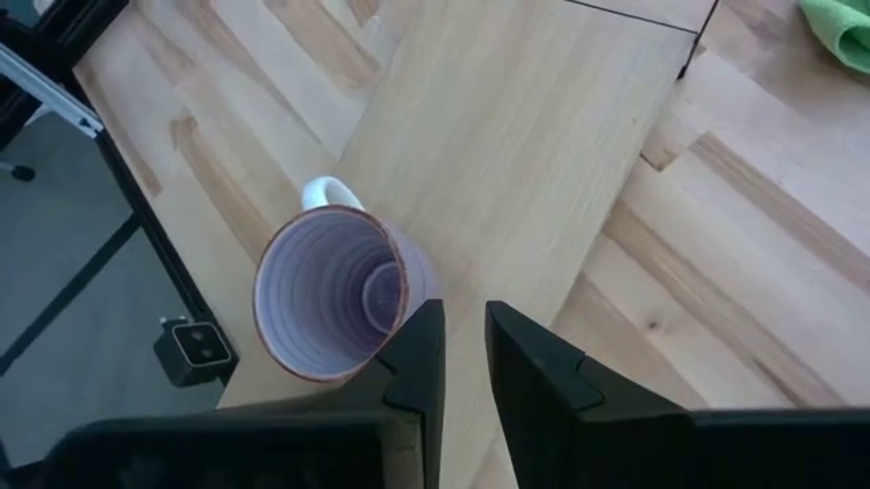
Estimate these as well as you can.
Operator: What's the left-right separation from the fingertips to the cup (inches)? Round it.
Robot: For the cup: 3 in to the left.
Operator: The handle sideways from the fingers: how far (inches)? Round it.
Robot: For the handle: 3 in to the left.
Operator: From the tips of the fingers, how far forward along the approach axis is the cup (inches)? Round it.
Robot: Looks like 7 in.
Operator: What is the forward (approach-axis) distance from the jaw tips to the handle (inches)? Round it.
Robot: 6 in from the fingertips.
